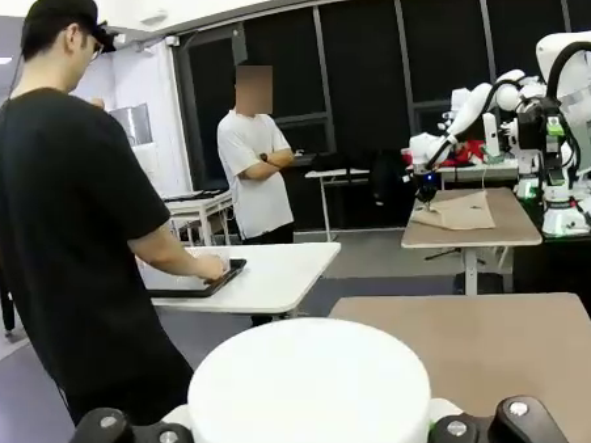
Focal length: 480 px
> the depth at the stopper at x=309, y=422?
8.5 cm
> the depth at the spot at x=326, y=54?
496.6 cm
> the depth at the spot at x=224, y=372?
10.1 cm
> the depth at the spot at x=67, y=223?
88.2 cm
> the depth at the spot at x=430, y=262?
395.1 cm
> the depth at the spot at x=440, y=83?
460.2 cm
